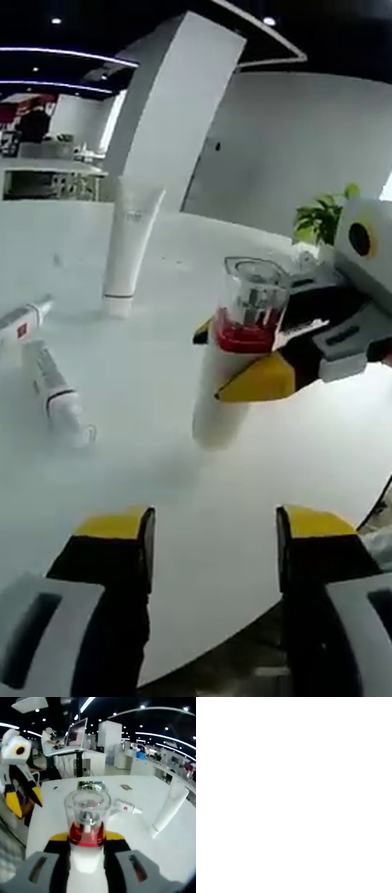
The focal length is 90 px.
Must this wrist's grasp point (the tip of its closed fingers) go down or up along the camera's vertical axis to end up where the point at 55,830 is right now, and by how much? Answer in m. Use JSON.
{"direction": "down", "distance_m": 0.051}

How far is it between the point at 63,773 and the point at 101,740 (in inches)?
141.66

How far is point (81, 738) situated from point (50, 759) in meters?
1.754

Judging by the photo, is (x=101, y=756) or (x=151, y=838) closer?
(x=151, y=838)

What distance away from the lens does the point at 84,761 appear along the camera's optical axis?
6.983 feet

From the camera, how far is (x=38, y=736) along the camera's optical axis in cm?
333.1

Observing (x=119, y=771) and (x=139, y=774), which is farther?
(x=119, y=771)

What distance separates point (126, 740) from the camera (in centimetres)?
459.3

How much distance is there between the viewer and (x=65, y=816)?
26.3 cm

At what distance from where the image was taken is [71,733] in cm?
58.6

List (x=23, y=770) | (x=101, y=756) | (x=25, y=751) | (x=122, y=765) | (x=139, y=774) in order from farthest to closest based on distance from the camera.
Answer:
(x=122, y=765), (x=139, y=774), (x=101, y=756), (x=23, y=770), (x=25, y=751)

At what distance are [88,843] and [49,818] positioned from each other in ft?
0.763

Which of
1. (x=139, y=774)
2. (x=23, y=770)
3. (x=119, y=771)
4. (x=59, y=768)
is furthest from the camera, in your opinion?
(x=119, y=771)

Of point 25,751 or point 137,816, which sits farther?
point 137,816

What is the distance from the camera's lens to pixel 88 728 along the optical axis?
163.38 inches

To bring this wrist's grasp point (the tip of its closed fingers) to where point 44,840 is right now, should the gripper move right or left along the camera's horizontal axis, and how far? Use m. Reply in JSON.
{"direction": "left", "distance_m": 0.135}

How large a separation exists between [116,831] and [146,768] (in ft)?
8.699

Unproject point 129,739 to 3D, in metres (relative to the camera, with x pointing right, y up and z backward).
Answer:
(2.190, 3.586, -4.542)

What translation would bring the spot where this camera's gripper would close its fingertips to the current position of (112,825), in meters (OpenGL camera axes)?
(0.051, -0.042, -0.127)

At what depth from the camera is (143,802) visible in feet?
1.261

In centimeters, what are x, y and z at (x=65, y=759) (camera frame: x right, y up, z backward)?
(-66.5, 74.8, -156.7)

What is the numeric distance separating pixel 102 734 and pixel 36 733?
407.4 centimetres

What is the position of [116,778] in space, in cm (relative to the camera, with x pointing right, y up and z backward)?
(13.8, 12.0, -61.1)

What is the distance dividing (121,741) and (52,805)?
499.3 cm

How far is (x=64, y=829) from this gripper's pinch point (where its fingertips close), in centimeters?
13.6

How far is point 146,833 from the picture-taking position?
232 millimetres

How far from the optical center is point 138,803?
37.3cm
